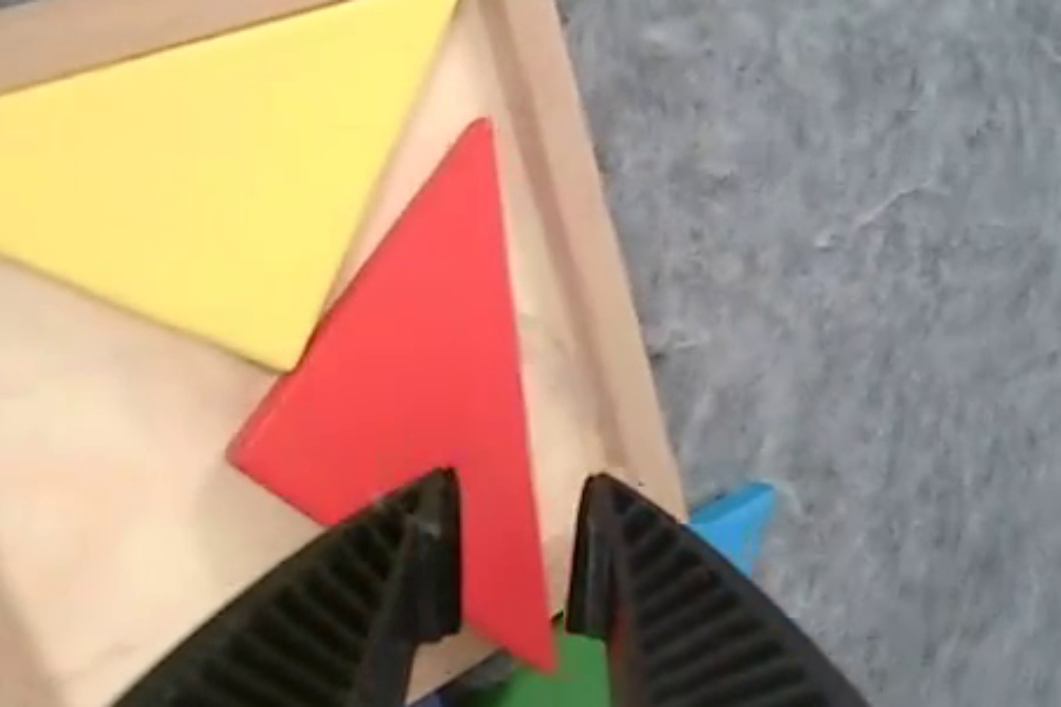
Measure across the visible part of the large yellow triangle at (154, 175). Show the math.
Physical span ≈ 4.0 cm
Opposite edges: (124, 62), (198, 337)
Apparent span = √((198 - 124)² + (337 - 62)²) = 285 px
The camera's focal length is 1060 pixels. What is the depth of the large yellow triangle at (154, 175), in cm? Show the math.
Distance = focal length × physical span / apparent span = 1060 × 4.0 / 285 = 14.9 cm
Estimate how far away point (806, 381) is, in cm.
25.1
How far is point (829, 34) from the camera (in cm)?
24.4
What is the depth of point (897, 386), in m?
0.269
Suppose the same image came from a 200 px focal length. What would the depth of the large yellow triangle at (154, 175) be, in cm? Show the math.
Distance = focal length × physical span / apparent span = 200 × 4.0 / 285 = 2.8 cm
